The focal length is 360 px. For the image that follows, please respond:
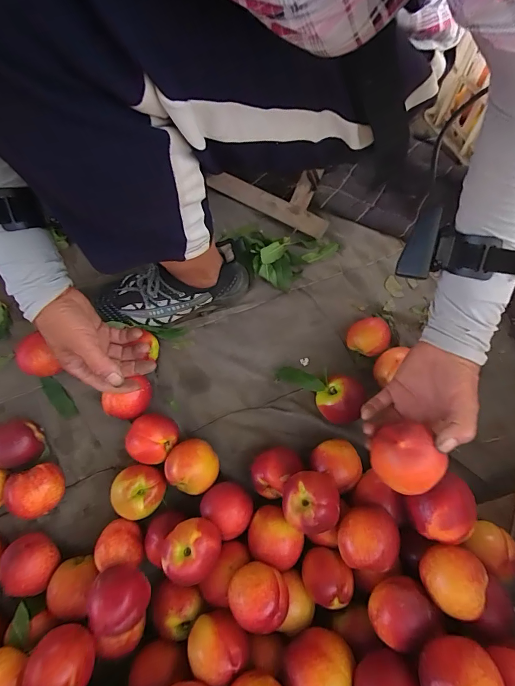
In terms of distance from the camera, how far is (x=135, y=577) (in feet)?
1.248

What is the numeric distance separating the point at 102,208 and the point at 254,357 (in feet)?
1.039

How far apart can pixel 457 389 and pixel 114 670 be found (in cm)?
45.1

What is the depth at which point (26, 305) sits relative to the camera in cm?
35.3

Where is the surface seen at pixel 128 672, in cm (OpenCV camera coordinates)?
(-13.7, 35.0, 38.6)

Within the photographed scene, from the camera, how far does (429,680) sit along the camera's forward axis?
0.309 metres

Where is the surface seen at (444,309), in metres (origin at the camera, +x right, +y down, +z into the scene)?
(0.178, -0.032, 0.345)

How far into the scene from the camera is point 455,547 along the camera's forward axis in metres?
0.364

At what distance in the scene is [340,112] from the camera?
0.298 meters

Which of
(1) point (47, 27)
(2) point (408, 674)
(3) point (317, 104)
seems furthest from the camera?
(2) point (408, 674)

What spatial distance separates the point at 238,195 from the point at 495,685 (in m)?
0.651

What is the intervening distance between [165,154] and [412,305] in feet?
1.466

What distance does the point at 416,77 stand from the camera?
301 millimetres

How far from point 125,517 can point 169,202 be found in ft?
1.203

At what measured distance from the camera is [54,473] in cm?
46.0

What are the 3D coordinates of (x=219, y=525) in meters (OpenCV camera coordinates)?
(-0.044, 0.208, 0.414)

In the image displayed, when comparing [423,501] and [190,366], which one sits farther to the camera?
[190,366]

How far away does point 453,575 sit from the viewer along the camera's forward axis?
1.142 feet

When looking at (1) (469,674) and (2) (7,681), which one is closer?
(1) (469,674)

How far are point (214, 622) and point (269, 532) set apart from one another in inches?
3.88

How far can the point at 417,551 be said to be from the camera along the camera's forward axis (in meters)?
0.423

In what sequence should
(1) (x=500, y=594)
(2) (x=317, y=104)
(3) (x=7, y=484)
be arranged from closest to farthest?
(2) (x=317, y=104)
(1) (x=500, y=594)
(3) (x=7, y=484)
